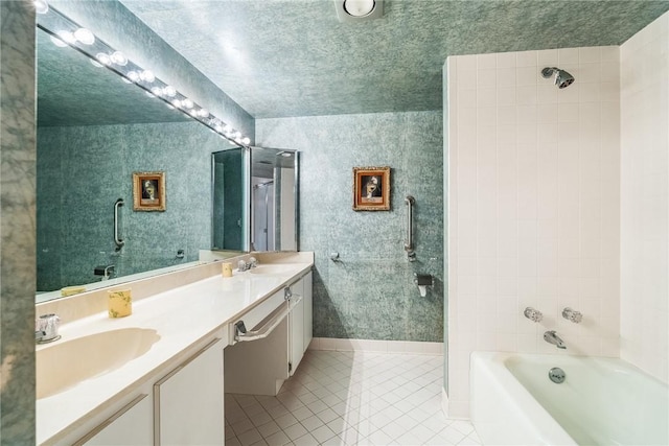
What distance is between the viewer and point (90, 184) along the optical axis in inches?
49.6

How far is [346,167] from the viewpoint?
2.80 meters

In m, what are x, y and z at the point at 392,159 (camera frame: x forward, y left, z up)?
(2.76, -0.56, 0.61)

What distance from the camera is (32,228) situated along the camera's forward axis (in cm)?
35

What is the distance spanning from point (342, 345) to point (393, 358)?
498mm

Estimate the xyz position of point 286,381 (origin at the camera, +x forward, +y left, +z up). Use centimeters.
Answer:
(227, 38, -126)

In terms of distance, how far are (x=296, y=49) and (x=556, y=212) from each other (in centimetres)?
187

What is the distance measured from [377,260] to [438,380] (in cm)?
110

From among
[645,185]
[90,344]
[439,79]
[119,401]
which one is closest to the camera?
[119,401]

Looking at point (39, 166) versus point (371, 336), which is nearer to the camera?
point (39, 166)

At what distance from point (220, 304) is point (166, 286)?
1.51 ft

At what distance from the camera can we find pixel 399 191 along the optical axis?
276 cm

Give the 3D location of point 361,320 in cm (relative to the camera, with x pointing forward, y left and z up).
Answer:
(279, -26, -95)

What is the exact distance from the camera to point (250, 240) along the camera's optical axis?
268cm

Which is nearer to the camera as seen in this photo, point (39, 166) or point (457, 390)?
point (39, 166)

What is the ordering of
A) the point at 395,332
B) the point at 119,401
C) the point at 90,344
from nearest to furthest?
1. the point at 119,401
2. the point at 90,344
3. the point at 395,332

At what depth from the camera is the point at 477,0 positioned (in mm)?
1371

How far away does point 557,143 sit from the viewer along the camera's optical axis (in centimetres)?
173

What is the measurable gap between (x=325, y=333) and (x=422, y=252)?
1.24 meters

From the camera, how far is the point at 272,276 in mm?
2172

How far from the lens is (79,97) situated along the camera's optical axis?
4.01 ft

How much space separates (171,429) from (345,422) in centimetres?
125

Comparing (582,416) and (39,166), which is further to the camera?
(582,416)
